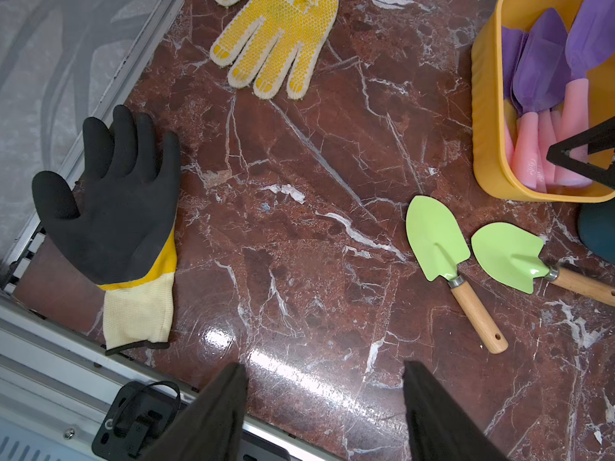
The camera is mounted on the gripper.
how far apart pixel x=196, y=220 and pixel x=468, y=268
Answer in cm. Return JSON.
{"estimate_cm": 34.3}
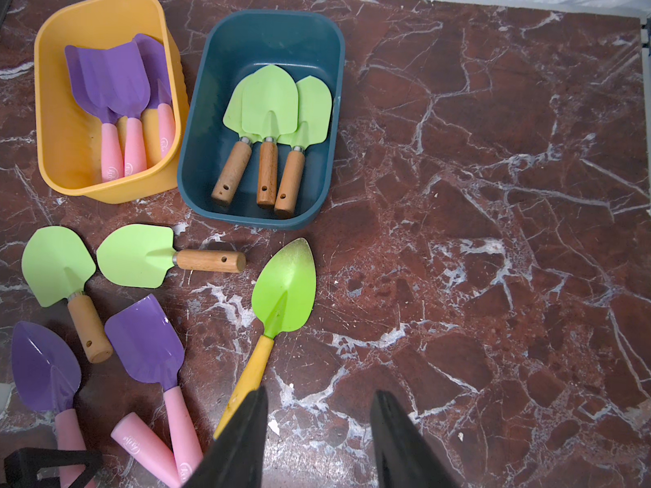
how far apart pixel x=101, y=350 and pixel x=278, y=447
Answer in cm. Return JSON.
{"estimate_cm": 21.4}
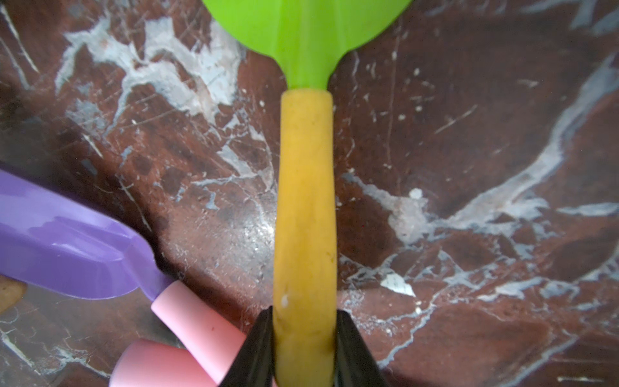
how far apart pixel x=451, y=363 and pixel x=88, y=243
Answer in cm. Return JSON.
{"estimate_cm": 19.8}
